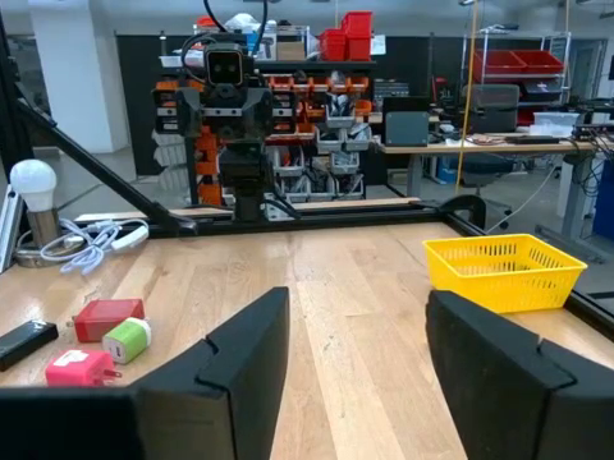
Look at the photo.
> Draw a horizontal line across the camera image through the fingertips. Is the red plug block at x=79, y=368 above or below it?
below
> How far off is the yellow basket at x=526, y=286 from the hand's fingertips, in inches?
15.9
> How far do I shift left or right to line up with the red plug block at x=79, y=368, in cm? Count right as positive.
-20.6
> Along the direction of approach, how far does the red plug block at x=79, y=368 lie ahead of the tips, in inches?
7.0
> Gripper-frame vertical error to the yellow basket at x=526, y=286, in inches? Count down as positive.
6.2
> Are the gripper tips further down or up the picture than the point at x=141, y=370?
up
